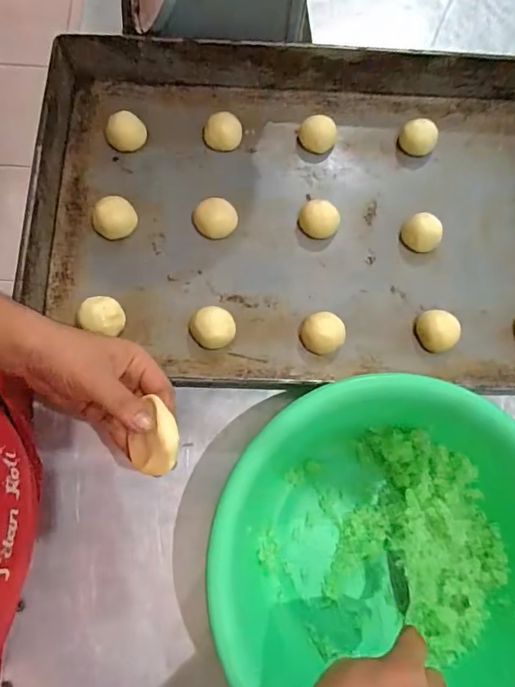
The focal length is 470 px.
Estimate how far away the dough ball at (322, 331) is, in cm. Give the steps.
Edges: (298, 333), (346, 333)
Physical size ~ 5.3 cm
Size in the image = 346 - 298 = 48 px
Distance = focal length * physical size / size in the image = 470 * 5.3 / 48 = 51.9 cm
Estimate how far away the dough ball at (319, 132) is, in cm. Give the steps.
Edges: (317, 114), (317, 155)
Physical size ~ 5.2 cm
Size in the image = 155 - 114 = 41 px
Distance = focal length * physical size / size in the image = 470 * 5.2 / 41 = 59.6 cm
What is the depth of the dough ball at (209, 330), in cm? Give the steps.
Edges: (188, 327), (236, 327)
Physical size ~ 5.4 cm
Size in the image = 236 - 188 = 48 px
Distance = focal length * physical size / size in the image = 470 * 5.4 / 48 = 52.9 cm
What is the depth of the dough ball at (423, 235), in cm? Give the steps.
Edges: (399, 232), (443, 232)
Physical size ~ 5.3 cm
Size in the image = 443 - 399 = 44 px
Distance = focal length * physical size / size in the image = 470 * 5.3 / 44 = 56.6 cm
